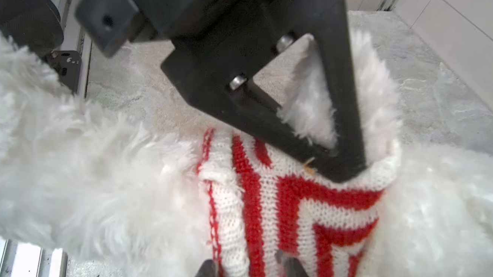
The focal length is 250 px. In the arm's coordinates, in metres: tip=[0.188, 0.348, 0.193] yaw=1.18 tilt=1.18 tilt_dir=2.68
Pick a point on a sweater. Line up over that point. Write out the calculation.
Sweater: at (291, 223)
Where the gripper would land: (241, 276)
Offset right in the picture ≈ 0.020 m
Offset up in the picture ≈ 0.018 m
Picture right, in the arm's axes = (cos(yaw), sin(yaw)) = (cos(1.18), sin(1.18)) = (0.381, 0.925)
Picture up, in the arm's axes = (-sin(yaw), cos(yaw)) = (-0.925, 0.381)
Move = offset right × picture right + offset up × picture up = 0.020 × (0.381, 0.925) + 0.018 × (-0.925, 0.381) = (-0.009, 0.025) m
Target = tip + move = (0.188, 0.348) + (-0.009, 0.025) = (0.179, 0.373) m
Length of the move = √((-0.009)² + 0.025²) = 0.027 m
Lined up before the move (within 0.02 m)? 0.027 ≥ 0.02, so no
